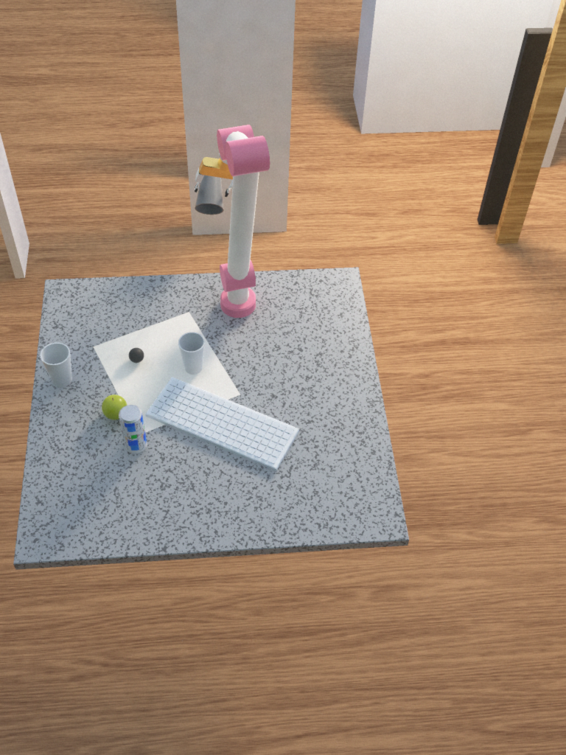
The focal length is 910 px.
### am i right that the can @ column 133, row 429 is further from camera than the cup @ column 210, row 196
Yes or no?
no

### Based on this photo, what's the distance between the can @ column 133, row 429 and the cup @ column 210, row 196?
Straight-line distance, the can @ column 133, row 429 to the cup @ column 210, row 196: 2.5 feet.

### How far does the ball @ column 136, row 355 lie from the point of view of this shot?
From where the picture was taken, the ball @ column 136, row 355 is about 7.6 feet away.

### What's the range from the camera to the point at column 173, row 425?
Along the camera's viewing axis, the point at column 173, row 425 is 7.3 feet out.

